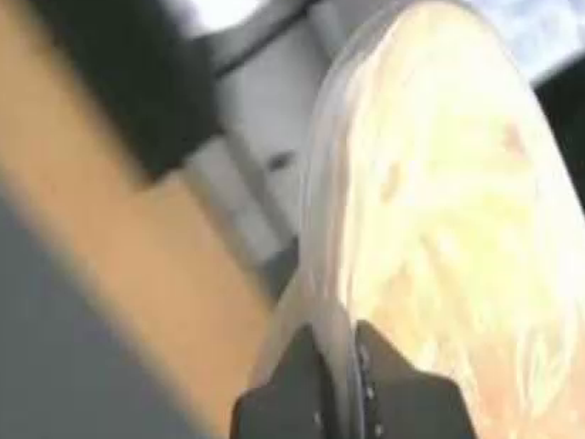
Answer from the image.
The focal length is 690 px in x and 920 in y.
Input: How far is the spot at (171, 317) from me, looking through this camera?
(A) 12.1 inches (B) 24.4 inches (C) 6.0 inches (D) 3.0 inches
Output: (B) 24.4 inches
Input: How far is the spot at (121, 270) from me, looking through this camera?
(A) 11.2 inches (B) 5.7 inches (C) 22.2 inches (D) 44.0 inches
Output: (C) 22.2 inches
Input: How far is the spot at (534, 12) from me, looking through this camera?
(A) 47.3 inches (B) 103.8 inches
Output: (B) 103.8 inches
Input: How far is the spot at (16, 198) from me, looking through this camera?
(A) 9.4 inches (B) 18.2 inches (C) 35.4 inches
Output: (B) 18.2 inches
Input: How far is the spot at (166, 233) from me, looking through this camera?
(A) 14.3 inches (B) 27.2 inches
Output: (B) 27.2 inches
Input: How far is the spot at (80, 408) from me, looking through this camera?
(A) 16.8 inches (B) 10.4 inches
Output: (A) 16.8 inches
